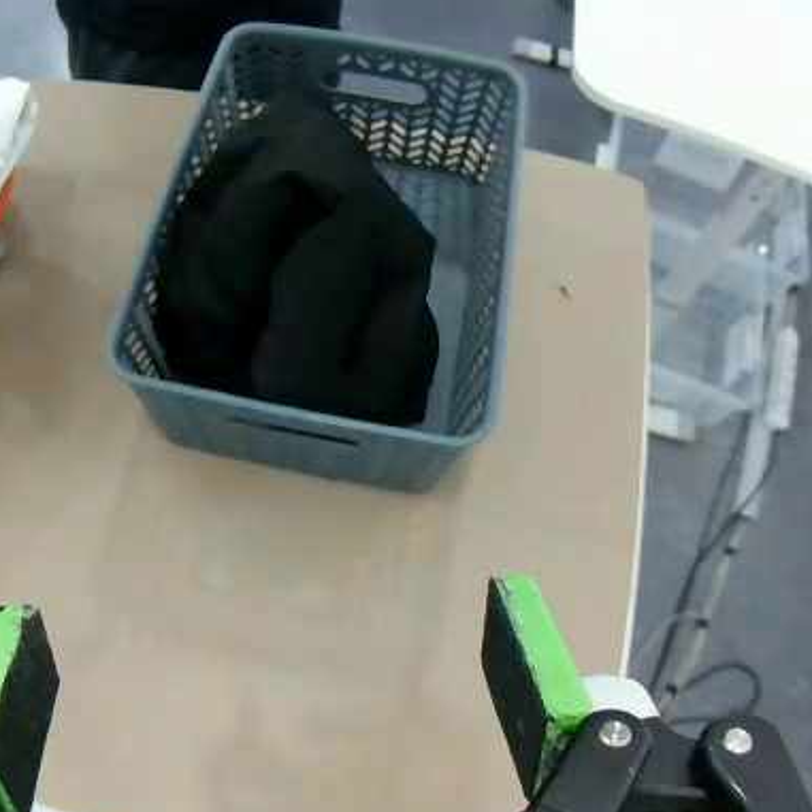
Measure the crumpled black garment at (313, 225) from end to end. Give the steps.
Actual size: about 17.9 cm
Edges: (277, 404), (336, 112)
Size in the image = sqrt((336 - 277)^2 + (404 - 112)^2) = 298 px
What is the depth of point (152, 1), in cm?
76.8
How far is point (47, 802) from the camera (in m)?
0.448
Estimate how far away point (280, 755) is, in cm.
46.3
